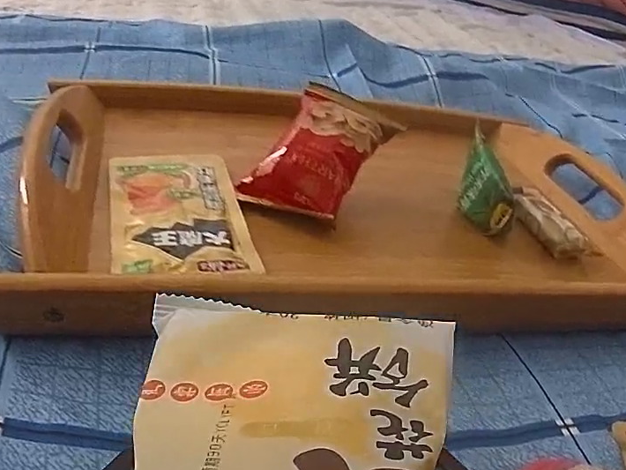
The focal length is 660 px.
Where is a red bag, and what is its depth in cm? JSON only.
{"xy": [319, 161], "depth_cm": 33.1}
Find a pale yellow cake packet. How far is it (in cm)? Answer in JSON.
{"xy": [293, 443], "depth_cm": 13.4}
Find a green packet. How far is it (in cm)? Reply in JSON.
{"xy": [482, 188], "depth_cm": 35.8}
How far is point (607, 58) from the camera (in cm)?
103.1
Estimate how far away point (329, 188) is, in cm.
33.2
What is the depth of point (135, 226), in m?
0.303
